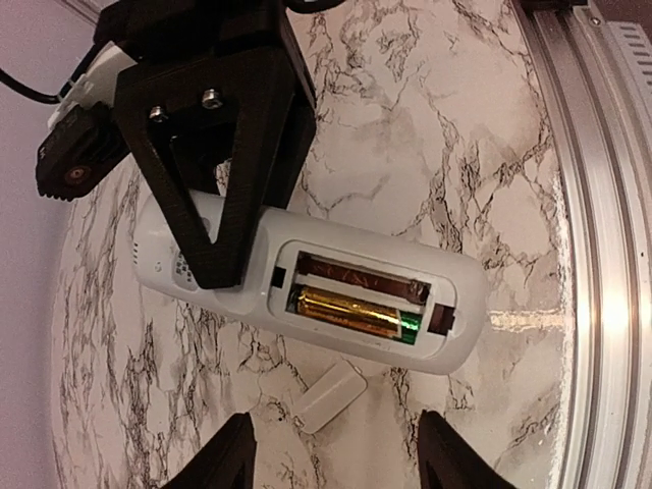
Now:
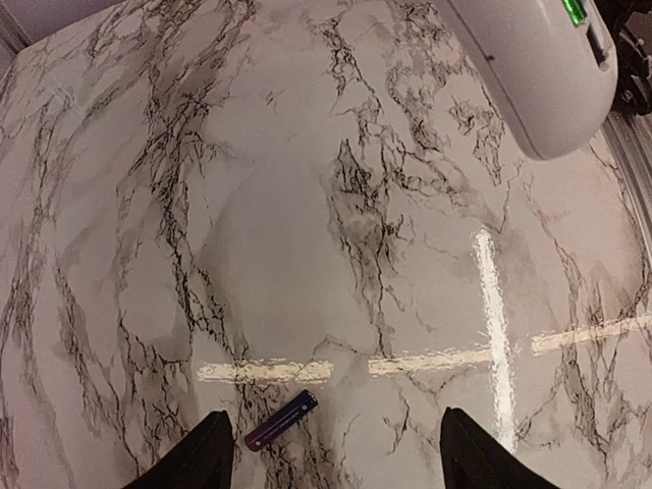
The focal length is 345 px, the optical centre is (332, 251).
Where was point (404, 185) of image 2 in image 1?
[334, 92]
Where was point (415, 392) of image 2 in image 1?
[316, 209]
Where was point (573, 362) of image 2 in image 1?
[440, 198]
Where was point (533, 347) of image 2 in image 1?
[403, 184]
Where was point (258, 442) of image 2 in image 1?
moved
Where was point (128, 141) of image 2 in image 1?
hidden
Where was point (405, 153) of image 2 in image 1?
[340, 72]
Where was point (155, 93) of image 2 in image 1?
hidden
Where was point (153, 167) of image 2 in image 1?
hidden
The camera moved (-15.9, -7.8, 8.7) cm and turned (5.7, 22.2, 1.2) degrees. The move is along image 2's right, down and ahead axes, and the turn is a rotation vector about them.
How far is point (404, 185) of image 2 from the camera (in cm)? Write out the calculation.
Match in image 1: (334, 92)
Lens distortion: too large to triangulate
Depth ≈ 20.0 cm
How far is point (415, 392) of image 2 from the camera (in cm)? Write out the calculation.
Match in image 1: (316, 209)
Lens distortion: too large to triangulate
Depth ≈ 16.3 cm
